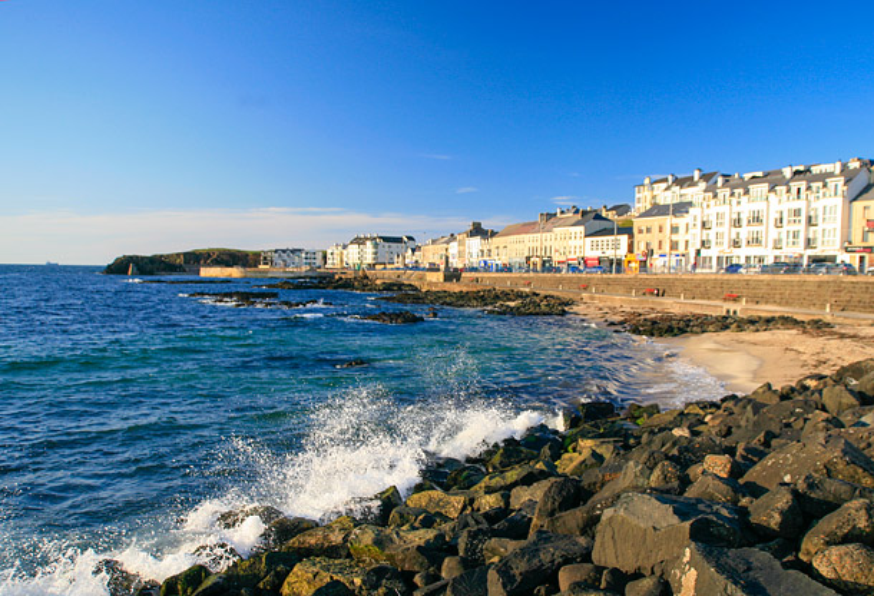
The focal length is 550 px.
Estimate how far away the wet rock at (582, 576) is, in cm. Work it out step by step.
Endpoints: (558, 581), (602, 571)
Real size ≈ 39.5 cm
Size in pixels = sqrt((602 - 558)^2 + (581 - 571)^2) = 45 px
Distance = focal length * real size / size in pixels = 550 * 39.5 / 45 = 482.8 cm
